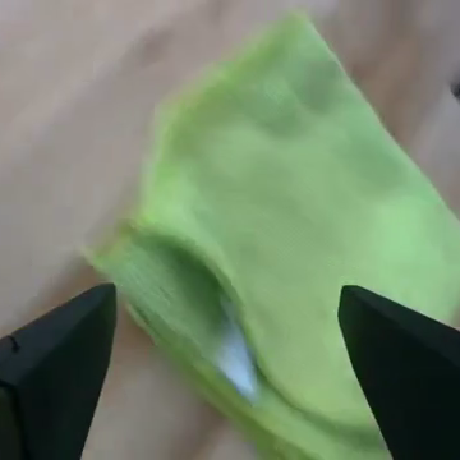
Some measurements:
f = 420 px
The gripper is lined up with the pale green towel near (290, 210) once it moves 1.2in right and 0.1in up.
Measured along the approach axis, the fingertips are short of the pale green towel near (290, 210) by 3.0in.
